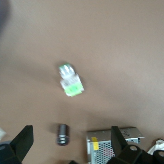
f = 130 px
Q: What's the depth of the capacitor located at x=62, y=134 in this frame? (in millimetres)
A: 276 mm
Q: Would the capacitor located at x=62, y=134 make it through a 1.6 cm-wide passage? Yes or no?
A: no
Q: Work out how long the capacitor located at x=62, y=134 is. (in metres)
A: 0.049 m
